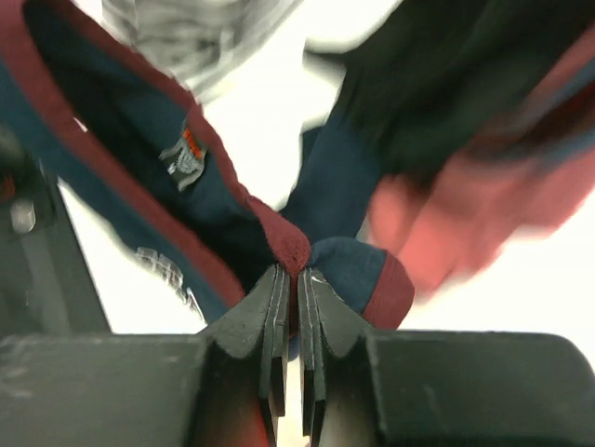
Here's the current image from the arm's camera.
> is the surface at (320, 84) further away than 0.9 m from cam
No.
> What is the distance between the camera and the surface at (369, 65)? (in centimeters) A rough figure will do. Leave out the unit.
50
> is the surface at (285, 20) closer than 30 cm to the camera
No.
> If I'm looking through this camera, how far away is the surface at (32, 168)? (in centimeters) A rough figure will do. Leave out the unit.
49
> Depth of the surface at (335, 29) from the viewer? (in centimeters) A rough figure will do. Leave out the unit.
57
